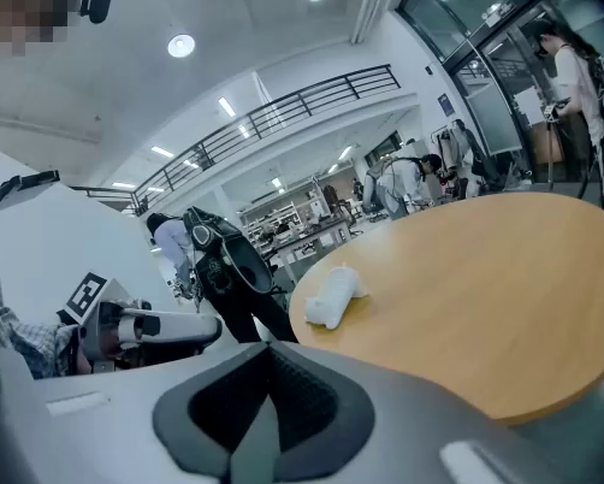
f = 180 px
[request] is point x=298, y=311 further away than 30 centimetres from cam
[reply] yes
